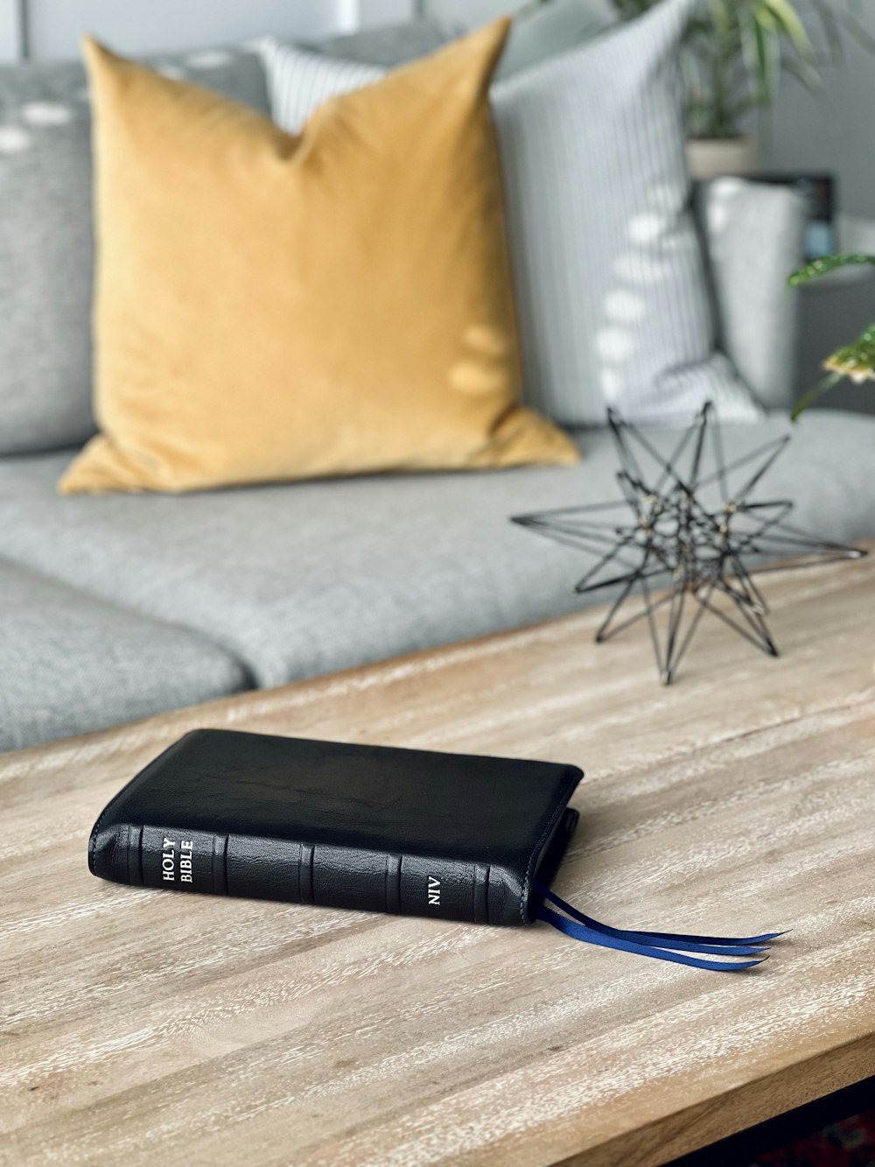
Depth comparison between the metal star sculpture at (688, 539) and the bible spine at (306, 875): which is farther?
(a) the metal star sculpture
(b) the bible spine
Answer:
a
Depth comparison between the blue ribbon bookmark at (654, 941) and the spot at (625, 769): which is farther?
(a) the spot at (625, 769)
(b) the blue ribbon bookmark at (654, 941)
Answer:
a
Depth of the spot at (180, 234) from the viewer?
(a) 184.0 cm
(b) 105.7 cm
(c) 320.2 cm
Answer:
a
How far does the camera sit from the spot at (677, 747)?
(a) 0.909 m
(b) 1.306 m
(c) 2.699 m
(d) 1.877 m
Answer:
b
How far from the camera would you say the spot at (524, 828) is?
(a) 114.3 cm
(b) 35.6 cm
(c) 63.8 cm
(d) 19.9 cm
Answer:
a
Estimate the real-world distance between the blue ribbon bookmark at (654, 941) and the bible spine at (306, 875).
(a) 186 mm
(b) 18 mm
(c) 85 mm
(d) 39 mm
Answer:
a
